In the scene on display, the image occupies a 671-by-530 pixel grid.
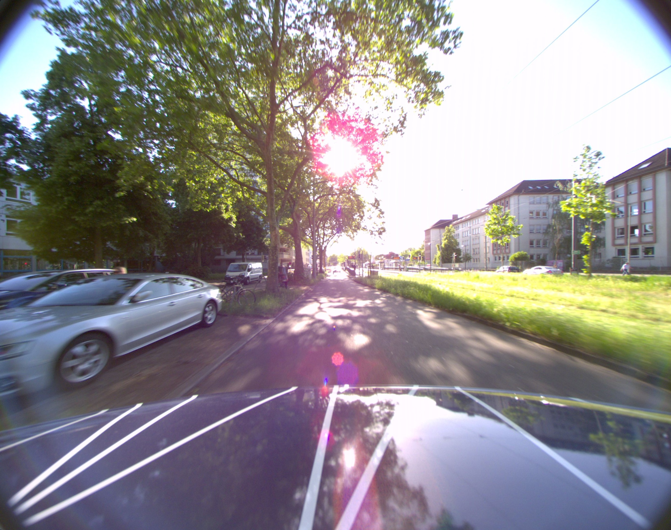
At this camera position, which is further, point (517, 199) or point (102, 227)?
point (517, 199)

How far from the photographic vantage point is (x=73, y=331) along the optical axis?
9.67 feet

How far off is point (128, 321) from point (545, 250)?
6986cm

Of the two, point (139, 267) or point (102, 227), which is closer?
point (102, 227)

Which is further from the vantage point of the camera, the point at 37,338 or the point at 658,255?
the point at 658,255

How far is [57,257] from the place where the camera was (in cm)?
1564

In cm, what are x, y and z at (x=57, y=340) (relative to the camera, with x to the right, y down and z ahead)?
(-322, 84, 272)

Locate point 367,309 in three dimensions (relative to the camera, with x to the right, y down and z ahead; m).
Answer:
(1.17, 1.58, 8.97)

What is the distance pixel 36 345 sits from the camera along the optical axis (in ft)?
8.61

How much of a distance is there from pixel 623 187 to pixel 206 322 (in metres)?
58.2

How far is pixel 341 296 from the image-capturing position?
12.8 metres

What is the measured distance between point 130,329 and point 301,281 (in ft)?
53.3

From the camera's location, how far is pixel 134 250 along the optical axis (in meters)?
19.5

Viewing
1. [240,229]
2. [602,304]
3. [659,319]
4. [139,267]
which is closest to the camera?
[659,319]

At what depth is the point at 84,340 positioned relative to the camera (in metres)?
2.94

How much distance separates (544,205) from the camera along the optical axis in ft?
172

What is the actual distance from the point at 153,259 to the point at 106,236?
22.5 metres

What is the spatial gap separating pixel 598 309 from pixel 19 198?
156ft

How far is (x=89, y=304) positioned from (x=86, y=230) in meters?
18.2

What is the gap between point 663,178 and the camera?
31.9 meters

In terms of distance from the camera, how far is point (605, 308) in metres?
7.02

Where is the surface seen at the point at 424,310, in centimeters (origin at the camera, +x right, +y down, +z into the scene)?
(307, 152, 827)

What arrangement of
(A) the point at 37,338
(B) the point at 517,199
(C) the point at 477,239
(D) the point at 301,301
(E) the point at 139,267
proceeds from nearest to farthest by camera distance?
1. (A) the point at 37,338
2. (D) the point at 301,301
3. (E) the point at 139,267
4. (B) the point at 517,199
5. (C) the point at 477,239
